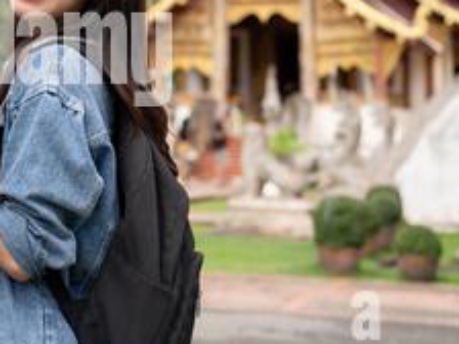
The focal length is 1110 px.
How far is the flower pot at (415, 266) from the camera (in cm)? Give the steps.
Opposite edges: (397, 264), (437, 269)
Real size ≈ 36.6 cm
Size in the image = √((437 − 397)² + (269 − 264)²) = 40 px
Distance = focal length × real size / size in the image = 1110 × 36.6 / 40 = 1015.6 cm
